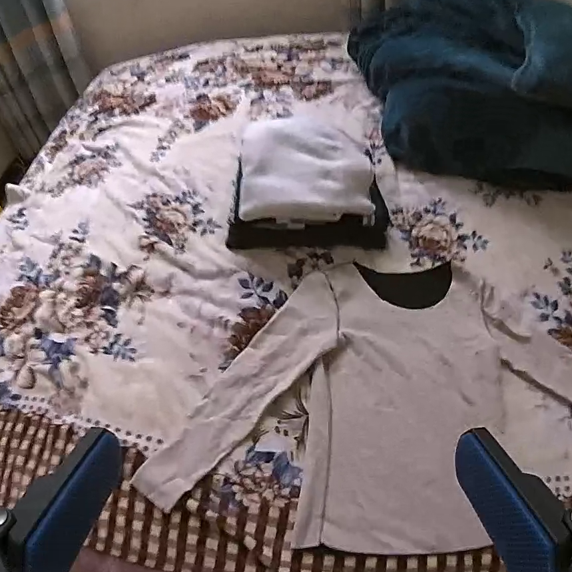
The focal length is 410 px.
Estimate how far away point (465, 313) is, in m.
0.66
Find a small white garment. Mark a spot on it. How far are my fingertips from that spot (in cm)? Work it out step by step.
Where the fingertips would meet: at (294, 412), depth: about 13.1 cm
Small white garment: at (306, 169), depth: about 74.9 cm
Forward = object depth - fingertip depth = 74.9 - 13.1 = 61.8 cm
Right of the fingertips: about 2.3 cm
Down from the fingertips: about -29.8 cm
Distance = sqrt(forward^2 + right^2 + down^2) = sqrt(61.8^2 + 2.3^2 + (-29.8)^2) = 68.6 cm
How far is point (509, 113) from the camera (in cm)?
70.1
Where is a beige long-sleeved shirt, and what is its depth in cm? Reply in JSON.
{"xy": [402, 379], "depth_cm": 60.5}
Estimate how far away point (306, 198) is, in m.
0.72
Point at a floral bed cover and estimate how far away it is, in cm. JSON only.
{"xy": [106, 304], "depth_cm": 73.7}
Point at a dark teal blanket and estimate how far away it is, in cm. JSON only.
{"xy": [502, 88], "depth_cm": 68.4}
